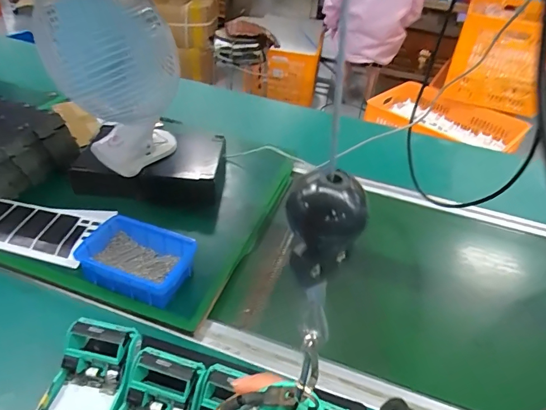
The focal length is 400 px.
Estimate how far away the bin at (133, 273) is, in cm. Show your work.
Edge pixels: (84, 240), (188, 277)
Actual size ≈ 15.8 cm
Size in the image = √((188 − 84)² + (277 − 240)²) = 110 px
Distance = focal length × actual size ÷ size in the image = 400 × 15.8 ÷ 110 = 57.5 cm
